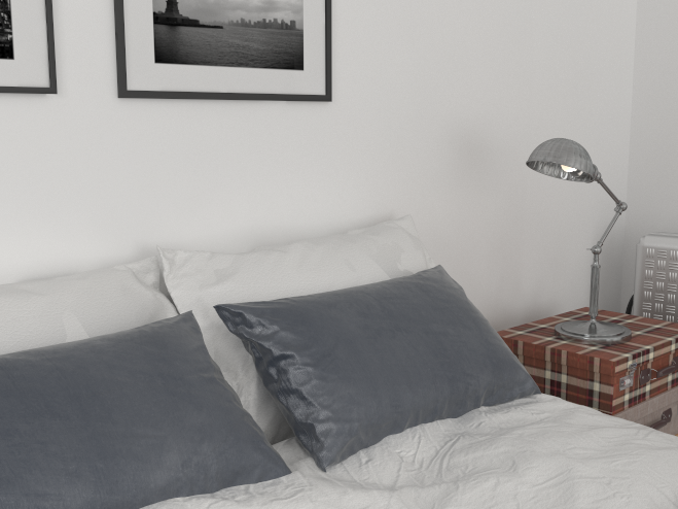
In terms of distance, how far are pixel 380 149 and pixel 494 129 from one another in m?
0.62

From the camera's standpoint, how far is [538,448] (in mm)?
2057

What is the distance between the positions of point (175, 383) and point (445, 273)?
107 centimetres

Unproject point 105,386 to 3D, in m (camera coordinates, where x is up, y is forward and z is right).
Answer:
(-0.26, 1.80, -0.45)

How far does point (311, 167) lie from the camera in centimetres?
283

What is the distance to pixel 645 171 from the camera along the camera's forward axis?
13.4 feet

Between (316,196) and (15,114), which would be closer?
(15,114)

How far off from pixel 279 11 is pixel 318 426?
125 cm

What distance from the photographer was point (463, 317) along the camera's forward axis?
8.17 ft

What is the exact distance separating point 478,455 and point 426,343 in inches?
14.1

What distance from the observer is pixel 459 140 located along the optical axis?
130 inches

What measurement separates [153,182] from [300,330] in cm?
61

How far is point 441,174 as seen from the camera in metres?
3.25

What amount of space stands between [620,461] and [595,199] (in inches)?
86.0

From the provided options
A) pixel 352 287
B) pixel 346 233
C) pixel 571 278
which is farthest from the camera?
pixel 571 278

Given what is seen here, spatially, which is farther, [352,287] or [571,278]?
[571,278]

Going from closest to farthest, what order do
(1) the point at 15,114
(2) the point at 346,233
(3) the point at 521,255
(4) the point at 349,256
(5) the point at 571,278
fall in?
(1) the point at 15,114
(4) the point at 349,256
(2) the point at 346,233
(3) the point at 521,255
(5) the point at 571,278

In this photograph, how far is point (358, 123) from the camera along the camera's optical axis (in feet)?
9.65

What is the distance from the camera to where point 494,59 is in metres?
3.38

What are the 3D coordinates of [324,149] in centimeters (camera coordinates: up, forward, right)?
(32, 286, -4)

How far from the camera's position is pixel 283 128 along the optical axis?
8.98ft

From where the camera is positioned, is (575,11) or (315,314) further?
(575,11)

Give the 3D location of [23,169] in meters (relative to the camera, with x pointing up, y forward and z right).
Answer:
(0.20, 2.22, -0.74)
